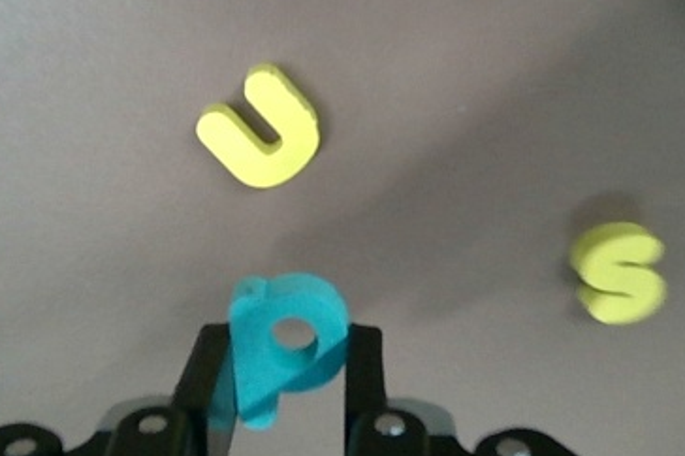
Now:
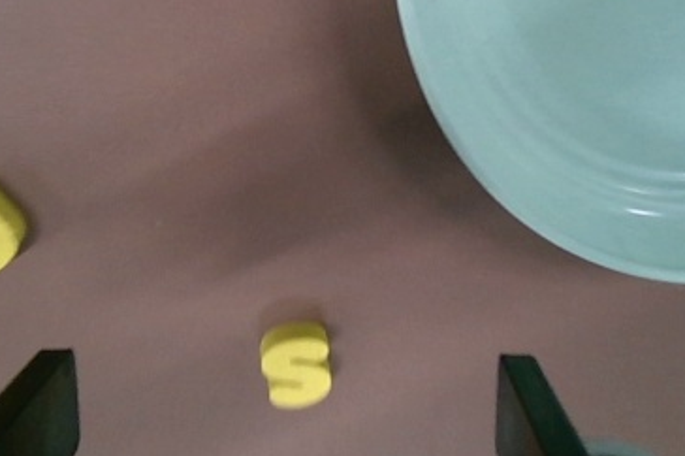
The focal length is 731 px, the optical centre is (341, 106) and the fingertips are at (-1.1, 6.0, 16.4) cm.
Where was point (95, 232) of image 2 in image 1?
[396, 123]
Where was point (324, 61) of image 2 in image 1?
out of view
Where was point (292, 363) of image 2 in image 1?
[616, 268]
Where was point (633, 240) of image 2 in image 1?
out of view
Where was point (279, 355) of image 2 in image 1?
[599, 260]
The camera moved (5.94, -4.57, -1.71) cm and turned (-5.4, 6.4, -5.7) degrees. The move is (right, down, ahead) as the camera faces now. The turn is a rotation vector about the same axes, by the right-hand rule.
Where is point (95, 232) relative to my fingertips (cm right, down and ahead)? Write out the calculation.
In image 1: (396, 123)
Lens distortion: small
Without the rotation = (396, 123) rotated by (5.4, -6.4, 5.7) degrees = (316, 55)
Disparity in x = 316 - 95 = 221 px
Pixels from centre = 316 - 341 = -25 px
Depth = (focal length * move right - pixels from centre * move ahead) / disparity = (731 * 5.94 - (-25) * (-1.71)) / 221 = (4342.14 - 42.75) / 221 = 4299.39 / 221 = 19.5 cm
Right of the camera = (x - centre x) * depth / focal length = (95 - 341) * 19.5 / 731 = -6.6 cm
Down from the camera = (y - centre y) * depth / focal length = (232 - 106) * 19.5 / 731 = 3.4 cm
From the fingertips = (right, down, depth) - fingertips = (-6.6, 3.4, 19.5) - (-1.1, 6.0, 16.4) = (-5.5, -2.6, 3.1) cm
Is that point where the fingertips would close? no
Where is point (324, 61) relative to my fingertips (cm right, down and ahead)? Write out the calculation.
In image 1: out of view, so can't triangulate
Depth ~ 18.6 cm
Right of the camera = (x - centre x) * depth / focal length = (324 - 341) * 18.6 / 731 = -0.4 cm
Down from the camera = (y - centre y) * depth / focal length = (61 - 106) * 18.6 / 731 = -1.1 cm
From the fingertips = (right, down, depth) - fingertips = (-0.4, -1.1, 18.6) - (-1.1, 6.0, 16.4) = (0.7, -7.1, 2.2) cm
Is that point where the fingertips would close? no
